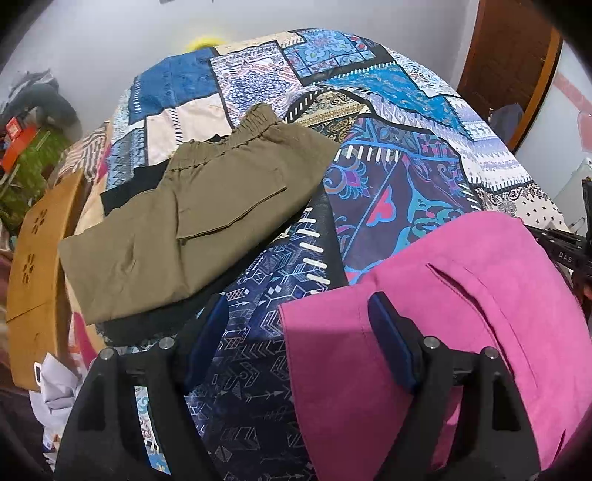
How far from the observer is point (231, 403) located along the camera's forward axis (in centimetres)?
10.1

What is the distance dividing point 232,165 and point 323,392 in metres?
0.234

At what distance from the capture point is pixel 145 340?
17.7cm

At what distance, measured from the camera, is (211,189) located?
0.750 ft

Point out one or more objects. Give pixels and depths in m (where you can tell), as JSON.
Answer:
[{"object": "patterned bedspread", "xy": [389, 178], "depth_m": 0.178}, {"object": "pink pants", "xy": [463, 296]}, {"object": "black garment", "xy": [122, 192], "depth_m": 0.263}, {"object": "wooden chair", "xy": [37, 266]}, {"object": "wooden door", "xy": [511, 63]}]

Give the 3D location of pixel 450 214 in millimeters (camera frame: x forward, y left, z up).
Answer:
(172, -139, 22)

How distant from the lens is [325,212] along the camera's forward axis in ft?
0.503

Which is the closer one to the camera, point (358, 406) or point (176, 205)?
point (358, 406)

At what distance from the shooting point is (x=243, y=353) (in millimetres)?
118

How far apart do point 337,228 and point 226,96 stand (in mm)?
401

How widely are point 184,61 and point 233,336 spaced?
60.4 cm

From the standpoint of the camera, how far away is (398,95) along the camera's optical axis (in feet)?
0.826

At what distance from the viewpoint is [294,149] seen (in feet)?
0.759

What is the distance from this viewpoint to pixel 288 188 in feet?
0.668

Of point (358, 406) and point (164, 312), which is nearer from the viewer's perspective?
point (358, 406)

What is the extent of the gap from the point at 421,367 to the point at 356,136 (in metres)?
0.178

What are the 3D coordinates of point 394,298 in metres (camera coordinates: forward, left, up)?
(0.107, -0.051, -0.031)

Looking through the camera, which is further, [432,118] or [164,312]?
[432,118]
